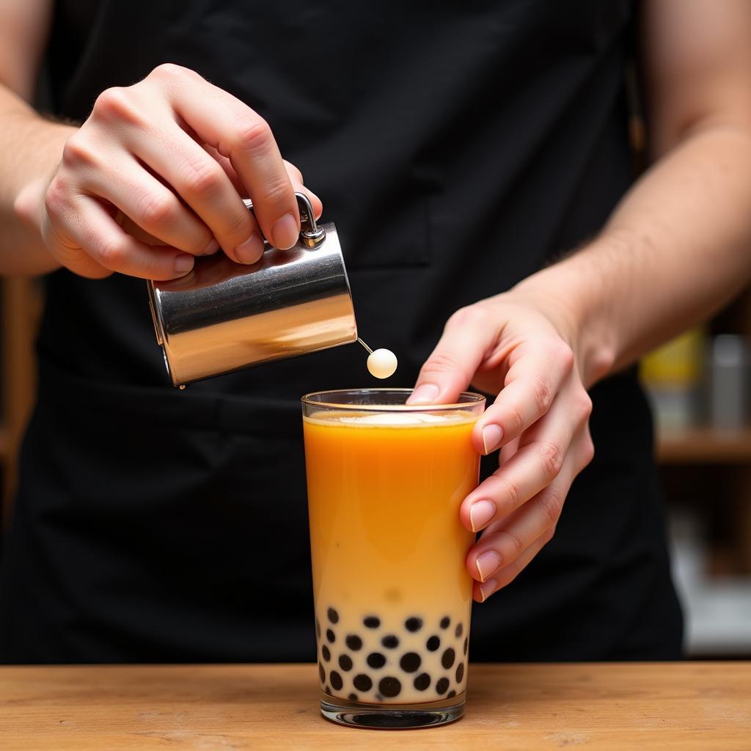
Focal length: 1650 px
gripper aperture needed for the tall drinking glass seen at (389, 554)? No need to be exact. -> 7 centimeters
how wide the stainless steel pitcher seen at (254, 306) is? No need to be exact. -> 7 centimeters
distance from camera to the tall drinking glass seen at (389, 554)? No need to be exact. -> 72 centimeters
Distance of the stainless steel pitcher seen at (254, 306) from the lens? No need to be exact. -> 72 centimeters
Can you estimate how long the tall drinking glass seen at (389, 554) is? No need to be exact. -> 15 centimeters
